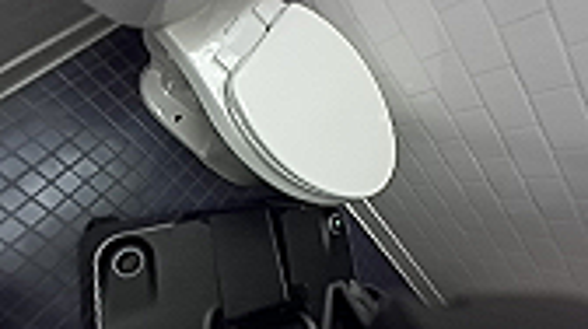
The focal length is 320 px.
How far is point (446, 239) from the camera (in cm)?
113.9
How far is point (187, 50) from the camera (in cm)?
55.3
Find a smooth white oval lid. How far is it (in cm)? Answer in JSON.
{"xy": [309, 110], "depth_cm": 64.8}
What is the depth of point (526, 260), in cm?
96.8
